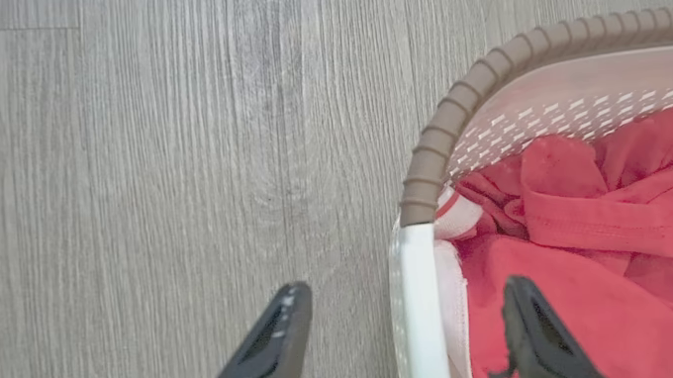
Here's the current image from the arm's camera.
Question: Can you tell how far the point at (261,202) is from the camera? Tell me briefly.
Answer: 0.288 meters.

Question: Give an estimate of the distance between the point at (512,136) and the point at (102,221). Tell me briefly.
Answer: That's roughly 0.219 meters.

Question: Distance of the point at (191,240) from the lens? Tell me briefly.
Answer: I'd say 0.282 meters.

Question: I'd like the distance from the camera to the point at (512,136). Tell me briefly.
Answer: Maybe 0.218 meters.

